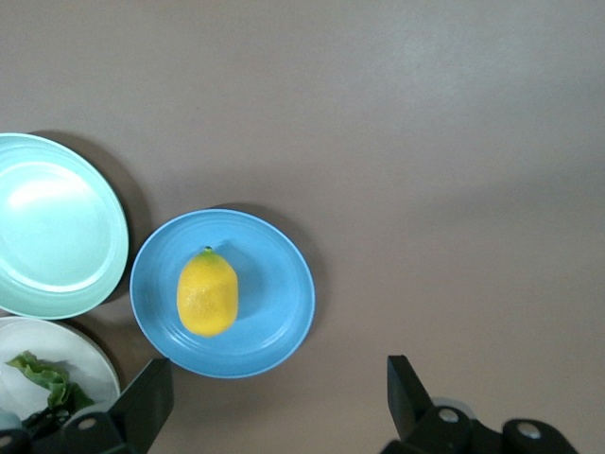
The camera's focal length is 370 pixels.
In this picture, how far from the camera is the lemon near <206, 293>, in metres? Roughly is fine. The lemon near <206, 293> sits about 0.35 m away.
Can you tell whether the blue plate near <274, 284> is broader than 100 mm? yes
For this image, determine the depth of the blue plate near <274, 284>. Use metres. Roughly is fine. That's 0.40 m.
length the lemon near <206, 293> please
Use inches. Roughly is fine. 4 in, roughly.
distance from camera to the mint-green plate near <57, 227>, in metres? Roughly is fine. Looks like 0.39 m.
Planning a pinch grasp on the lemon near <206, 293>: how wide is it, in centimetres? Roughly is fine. Just about 6 cm.
